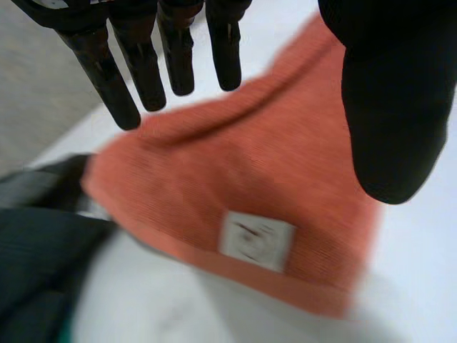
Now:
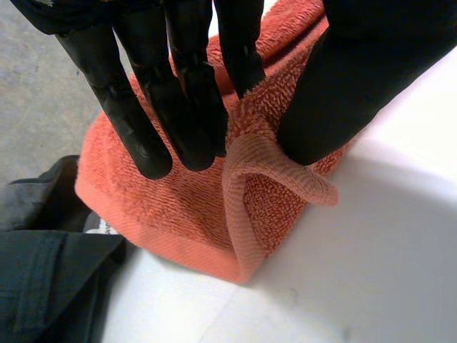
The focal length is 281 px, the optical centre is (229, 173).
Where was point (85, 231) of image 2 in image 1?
[76, 211]
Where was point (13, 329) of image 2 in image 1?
[38, 271]
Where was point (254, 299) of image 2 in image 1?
[191, 269]
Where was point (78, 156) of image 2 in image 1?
[80, 155]
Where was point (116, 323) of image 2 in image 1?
[100, 277]
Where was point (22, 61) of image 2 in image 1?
[23, 45]
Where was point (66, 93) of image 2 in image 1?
[58, 80]
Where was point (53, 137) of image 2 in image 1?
[40, 117]
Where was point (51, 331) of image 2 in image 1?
[59, 276]
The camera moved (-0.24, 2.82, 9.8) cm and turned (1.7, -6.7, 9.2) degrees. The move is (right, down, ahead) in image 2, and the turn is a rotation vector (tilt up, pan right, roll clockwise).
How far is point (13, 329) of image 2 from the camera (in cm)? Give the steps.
In image 1: (38, 271)
Lens distortion: small
With the camera's turn undone = (38, 271) rotated by (-1.7, 6.7, -9.2) degrees = (98, 299)
Disparity in x = 98 - 13 = 85 px
Pixels from centre = 98 - 229 = -131 px
Depth = (focal length * move right - pixels from centre * move ahead) / disparity = (281 * (-0.24) - (-131) * 9.8) / 85 = (-67.44 - (-1283.8)) / 85 = 1216.36 / 85 = 14.3 cm
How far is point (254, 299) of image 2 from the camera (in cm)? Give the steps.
In image 1: (191, 269)
Lens distortion: small
With the camera's turn undone = (191, 269) rotated by (-1.7, 6.7, -9.2) degrees = (240, 280)
Disparity in y = 280 - 299 = -19 px
Pixels from centre = 280 - 173 = 107 px
Depth = (focal length * move down - pixels from centre * move ahead) / disparity = (281 * 2.82 - 107 * 9.8) / (-19) = (792.42 - 1048.6) / (-19) = -256.18 / (-19) = 13.5 cm
